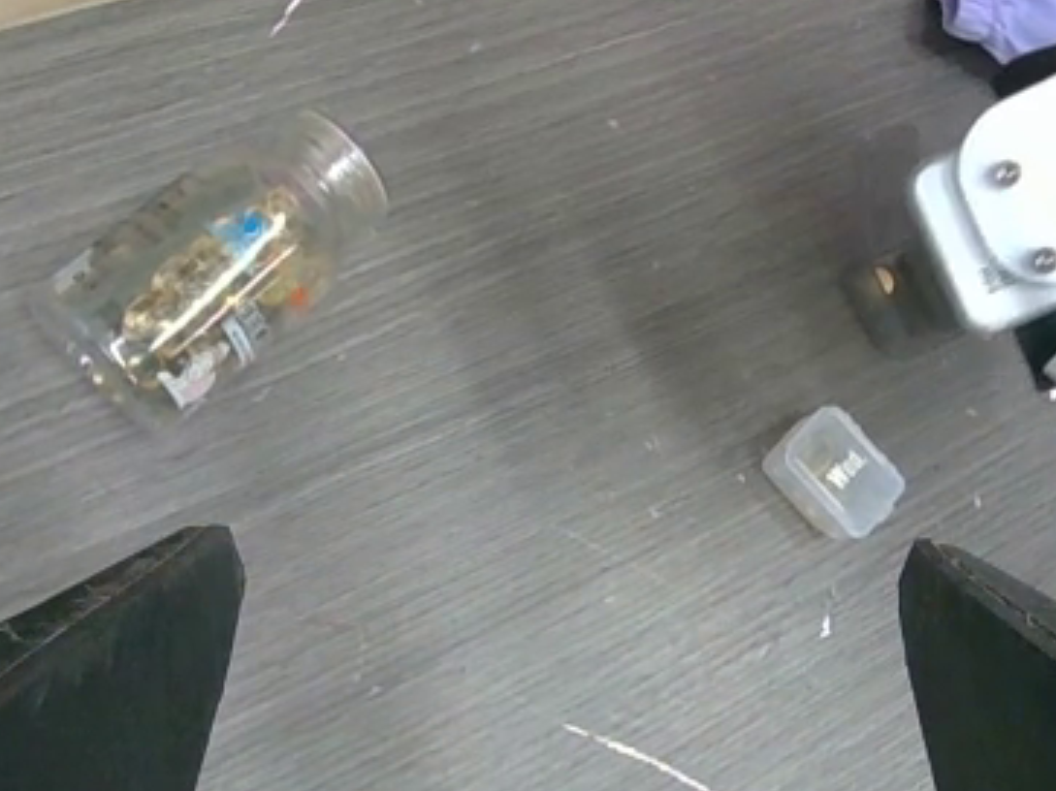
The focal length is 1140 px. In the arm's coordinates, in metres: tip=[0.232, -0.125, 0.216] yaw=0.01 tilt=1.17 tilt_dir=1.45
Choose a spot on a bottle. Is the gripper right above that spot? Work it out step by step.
Bottle: pixel (184, 292)
Going straight down, the gripper lands at: (363, 653)
Gap right in the picture: about -0.058 m
Gap up in the picture: about 0.087 m
Picture right, in the arm's axes = (cos(yaw), sin(yaw)) = (cos(0.01), sin(0.01)) = (1.000, 0.010)
Picture up, in the arm's axes = (-sin(yaw), cos(yaw)) = (-0.010, 1.000)
Move = gap right * picture right + gap up * picture up = -0.058 * (1.000, 0.010) + 0.087 * (-0.010, 1.000) = (-0.059, 0.086) m
Goal = tip + move = (0.232, -0.125) + (-0.059, 0.086) = (0.173, -0.039) m
Distance to move = sqrt((-0.059)^2 + 0.086^2) = 0.104 m
Lined up (within 0.02 m)? 0.104 >= 0.02, so no
